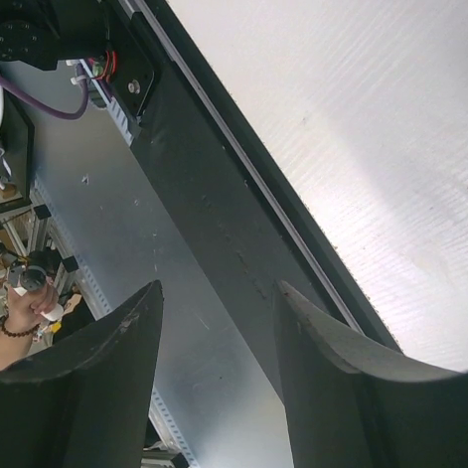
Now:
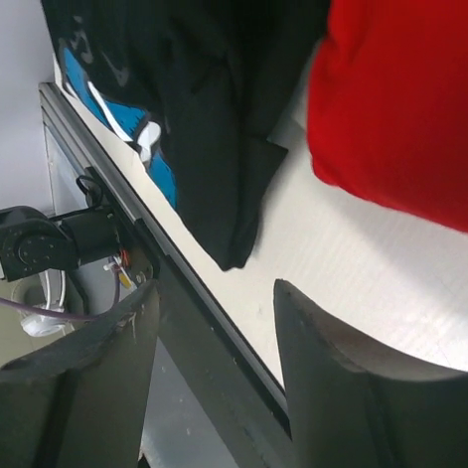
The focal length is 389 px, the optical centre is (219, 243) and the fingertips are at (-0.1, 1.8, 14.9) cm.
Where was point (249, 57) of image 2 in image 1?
out of view
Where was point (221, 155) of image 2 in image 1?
out of view
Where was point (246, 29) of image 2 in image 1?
out of view
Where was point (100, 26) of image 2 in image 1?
out of view
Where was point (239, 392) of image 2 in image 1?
[243, 218]
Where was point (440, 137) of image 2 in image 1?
out of view
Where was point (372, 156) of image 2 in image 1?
out of view
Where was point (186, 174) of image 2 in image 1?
out of view
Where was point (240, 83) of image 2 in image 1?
out of view
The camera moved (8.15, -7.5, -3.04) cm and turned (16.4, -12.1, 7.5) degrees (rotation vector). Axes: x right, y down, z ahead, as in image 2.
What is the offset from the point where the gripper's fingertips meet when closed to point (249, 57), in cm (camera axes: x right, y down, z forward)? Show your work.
Match in image 1: out of view, so can't triangulate
Estimated depth ≈ 17.4 cm
Right of the camera = (x - centre x) · depth / focal length = (249 - 219) · 17.4 / 389 = 1.3 cm
Down from the camera = (y - centre y) · depth / focal length = (57 - 243) · 17.4 / 389 = -8.3 cm
From the fingertips = (right, down, depth) - fingertips = (1.3, -8.3, 17.4) - (-0.1, 1.8, 14.9) = (1.4, -10.1, 2.5) cm
Between the fingers? no
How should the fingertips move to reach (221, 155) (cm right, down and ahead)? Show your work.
Match in image 1: out of view, so can't triangulate
Estimated depth ≈ 21.1 cm
Right of the camera = (x - centre x) · depth / focal length = (221 - 219) · 21.1 / 389 = 0.1 cm
Down from the camera = (y - centre y) · depth / focal length = (155 - 243) · 21.1 / 389 = -4.8 cm
From the fingertips = (right, down, depth) - fingertips = (0.1, -4.8, 21.1) - (-0.1, 1.8, 14.9) = (0.2, -6.6, 6.2) cm
Between the fingers? no
